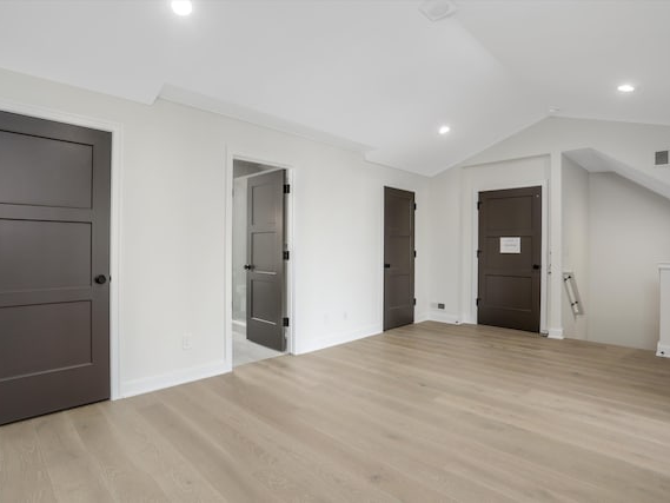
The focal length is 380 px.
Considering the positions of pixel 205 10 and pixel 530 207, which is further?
pixel 530 207

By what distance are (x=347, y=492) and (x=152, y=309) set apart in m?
2.33

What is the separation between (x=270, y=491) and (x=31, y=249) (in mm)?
2459

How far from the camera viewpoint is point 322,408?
10.2ft

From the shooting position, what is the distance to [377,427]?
2779 millimetres

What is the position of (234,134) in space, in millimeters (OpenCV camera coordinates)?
(-1044, -1215, 4003)

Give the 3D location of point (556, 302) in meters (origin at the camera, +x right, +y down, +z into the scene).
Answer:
(3.21, 0.74, 5.59)

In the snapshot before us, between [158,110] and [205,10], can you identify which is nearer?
[205,10]

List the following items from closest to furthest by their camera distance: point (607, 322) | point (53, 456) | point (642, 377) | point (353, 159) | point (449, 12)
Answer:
point (53, 456) → point (449, 12) → point (642, 377) → point (353, 159) → point (607, 322)

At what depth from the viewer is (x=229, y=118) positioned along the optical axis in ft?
13.0

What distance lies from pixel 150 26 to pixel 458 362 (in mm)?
4256

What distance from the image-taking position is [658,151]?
4733 millimetres

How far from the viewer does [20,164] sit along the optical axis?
2.79 m

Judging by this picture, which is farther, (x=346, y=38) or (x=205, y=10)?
(x=346, y=38)

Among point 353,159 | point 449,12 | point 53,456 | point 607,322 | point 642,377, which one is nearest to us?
point 53,456

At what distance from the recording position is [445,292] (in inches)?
264

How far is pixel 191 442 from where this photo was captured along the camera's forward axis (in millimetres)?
2533

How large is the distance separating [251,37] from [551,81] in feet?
10.9

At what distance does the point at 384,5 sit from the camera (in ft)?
9.65

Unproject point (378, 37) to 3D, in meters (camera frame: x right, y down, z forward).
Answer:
(0.37, -1.83, 3.28)

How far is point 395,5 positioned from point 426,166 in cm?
368

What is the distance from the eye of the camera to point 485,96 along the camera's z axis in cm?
472

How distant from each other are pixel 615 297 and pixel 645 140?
9.12 ft
